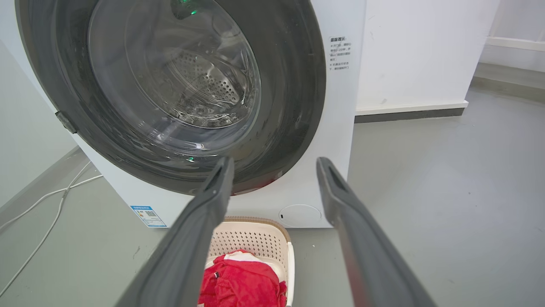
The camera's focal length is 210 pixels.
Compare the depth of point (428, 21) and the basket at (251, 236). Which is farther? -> Point (428, 21).
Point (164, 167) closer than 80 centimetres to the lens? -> Yes.
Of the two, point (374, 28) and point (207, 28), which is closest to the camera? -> Point (207, 28).
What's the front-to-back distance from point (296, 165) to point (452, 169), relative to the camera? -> 27.1 centimetres.
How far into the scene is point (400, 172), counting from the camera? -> 76.8 centimetres.
